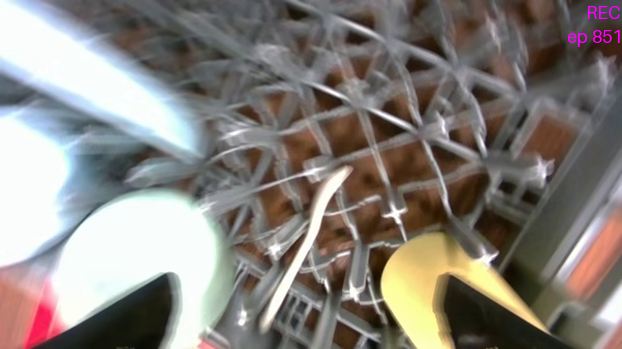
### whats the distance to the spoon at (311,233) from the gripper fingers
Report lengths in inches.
Approximately 6.0 in

